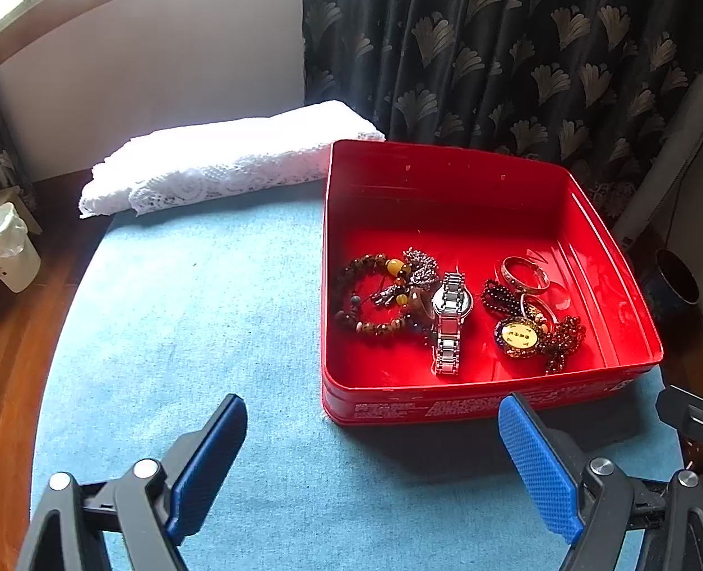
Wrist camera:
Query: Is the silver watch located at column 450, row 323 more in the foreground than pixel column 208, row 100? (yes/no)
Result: Yes
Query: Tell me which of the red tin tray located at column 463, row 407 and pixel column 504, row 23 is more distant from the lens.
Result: Pixel column 504, row 23
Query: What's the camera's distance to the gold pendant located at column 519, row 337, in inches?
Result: 9.2 inches
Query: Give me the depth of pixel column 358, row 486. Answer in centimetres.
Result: 18.4 centimetres
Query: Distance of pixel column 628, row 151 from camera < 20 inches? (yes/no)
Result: No
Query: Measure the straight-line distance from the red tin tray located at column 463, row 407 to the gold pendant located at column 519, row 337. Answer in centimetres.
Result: 8.5 centimetres
